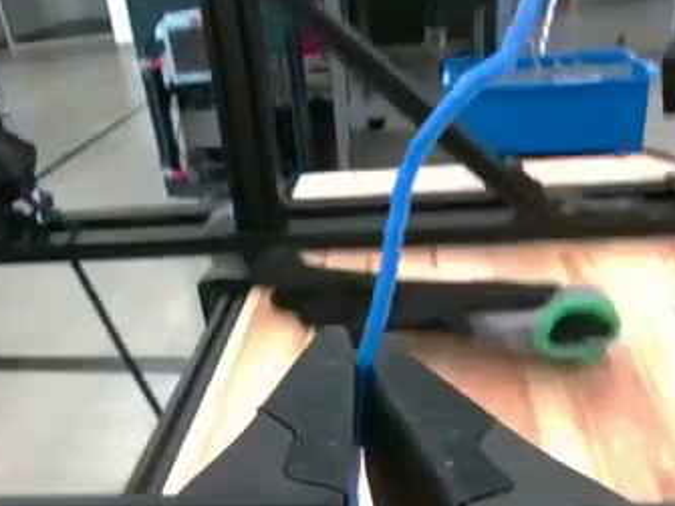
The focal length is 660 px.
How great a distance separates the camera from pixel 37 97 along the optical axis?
16.295 ft

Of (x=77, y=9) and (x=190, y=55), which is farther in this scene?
(x=77, y=9)

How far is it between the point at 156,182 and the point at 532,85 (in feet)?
5.919

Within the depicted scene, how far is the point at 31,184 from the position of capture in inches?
22.51

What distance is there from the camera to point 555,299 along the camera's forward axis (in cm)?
35.8

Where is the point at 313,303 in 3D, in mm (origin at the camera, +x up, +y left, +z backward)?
(-33, 17, -434)

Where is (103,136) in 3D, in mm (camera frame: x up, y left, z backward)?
(705, 1414, -3839)

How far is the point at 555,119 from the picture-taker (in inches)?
73.25

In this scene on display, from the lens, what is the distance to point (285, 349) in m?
0.415

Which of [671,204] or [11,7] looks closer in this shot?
[671,204]

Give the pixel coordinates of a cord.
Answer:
[401, 206]

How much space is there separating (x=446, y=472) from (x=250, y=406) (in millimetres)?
315

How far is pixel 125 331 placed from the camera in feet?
6.113

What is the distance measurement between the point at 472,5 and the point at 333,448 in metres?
3.269

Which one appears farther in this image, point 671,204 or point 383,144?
point 383,144

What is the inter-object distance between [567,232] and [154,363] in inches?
55.48

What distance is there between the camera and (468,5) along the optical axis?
3057 millimetres

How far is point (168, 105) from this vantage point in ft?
7.890
